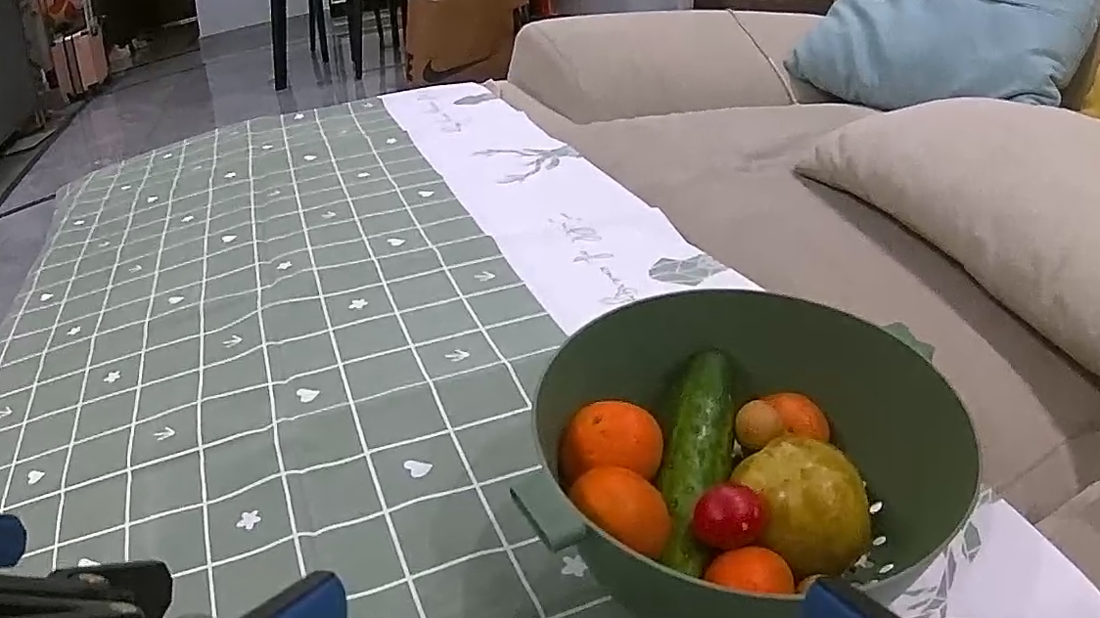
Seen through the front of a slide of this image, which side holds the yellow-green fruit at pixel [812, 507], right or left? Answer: Right.
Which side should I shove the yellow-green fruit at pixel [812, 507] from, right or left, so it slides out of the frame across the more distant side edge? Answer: Right.
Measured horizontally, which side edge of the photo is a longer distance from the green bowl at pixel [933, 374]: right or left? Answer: Left.
